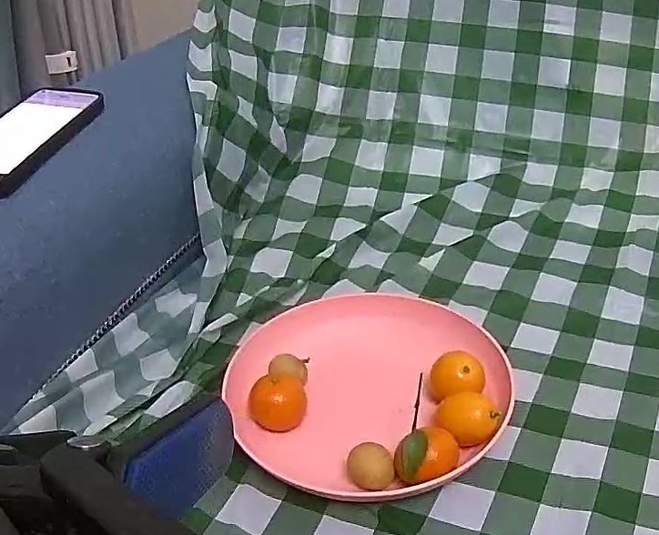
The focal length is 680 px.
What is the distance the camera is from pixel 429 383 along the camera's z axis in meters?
0.484

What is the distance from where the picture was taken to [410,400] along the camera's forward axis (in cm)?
47.2

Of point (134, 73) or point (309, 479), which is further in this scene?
point (134, 73)

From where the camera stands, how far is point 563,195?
668mm

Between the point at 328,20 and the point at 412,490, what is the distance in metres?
0.542

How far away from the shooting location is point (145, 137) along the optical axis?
0.568 metres

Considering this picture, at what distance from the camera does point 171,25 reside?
1.168m

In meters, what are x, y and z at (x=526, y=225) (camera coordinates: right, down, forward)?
(0.189, -0.041, 0.637)

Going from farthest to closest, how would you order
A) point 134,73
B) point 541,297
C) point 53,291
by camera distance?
point 134,73 → point 541,297 → point 53,291

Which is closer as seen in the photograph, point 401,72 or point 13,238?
point 13,238

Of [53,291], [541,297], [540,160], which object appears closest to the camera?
[53,291]

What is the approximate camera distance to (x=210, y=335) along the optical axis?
0.536m

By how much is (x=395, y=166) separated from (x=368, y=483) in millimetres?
406

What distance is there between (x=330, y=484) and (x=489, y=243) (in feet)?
0.985

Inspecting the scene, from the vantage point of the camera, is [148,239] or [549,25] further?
[549,25]

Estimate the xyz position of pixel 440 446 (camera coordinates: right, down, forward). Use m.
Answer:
(0.064, 0.107, 0.394)

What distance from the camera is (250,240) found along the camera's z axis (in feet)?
2.156

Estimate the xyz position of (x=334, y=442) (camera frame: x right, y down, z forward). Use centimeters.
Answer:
(0.1, 11.7, 44.7)

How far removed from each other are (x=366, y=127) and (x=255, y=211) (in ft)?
0.518

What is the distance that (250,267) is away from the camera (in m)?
0.622

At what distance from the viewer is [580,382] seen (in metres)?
0.475

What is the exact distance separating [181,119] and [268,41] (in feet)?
0.567

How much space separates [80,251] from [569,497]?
0.381 metres
